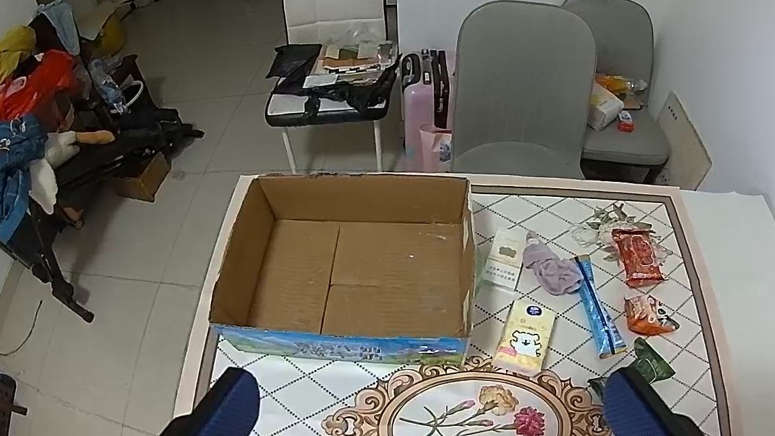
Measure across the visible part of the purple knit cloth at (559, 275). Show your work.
True size ~ 9.7 cm
Edge pixels: (524, 254), (578, 287)
Size in pixels = sqrt((578 - 524)**2 + (287 - 254)**2) = 63 px
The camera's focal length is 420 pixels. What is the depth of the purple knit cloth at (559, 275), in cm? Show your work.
Distance = focal length * true size / size in pixels = 420 * 9.7 / 63 = 64.7 cm
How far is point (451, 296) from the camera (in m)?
0.616
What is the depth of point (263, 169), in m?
1.739
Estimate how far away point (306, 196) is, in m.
0.638
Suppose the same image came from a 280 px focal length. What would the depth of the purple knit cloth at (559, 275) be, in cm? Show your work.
Distance = focal length * true size / size in pixels = 280 * 9.7 / 63 = 43.1 cm
